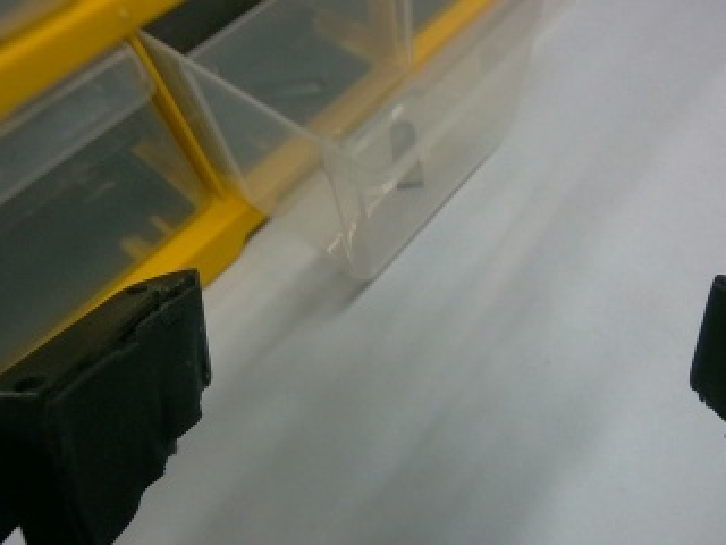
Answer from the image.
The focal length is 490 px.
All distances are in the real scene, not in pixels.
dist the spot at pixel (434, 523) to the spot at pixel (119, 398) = 0.144 m
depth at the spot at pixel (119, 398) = 0.066 m
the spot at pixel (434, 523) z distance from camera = 0.175 m
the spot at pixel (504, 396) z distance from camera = 0.194 m
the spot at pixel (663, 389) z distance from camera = 0.186 m
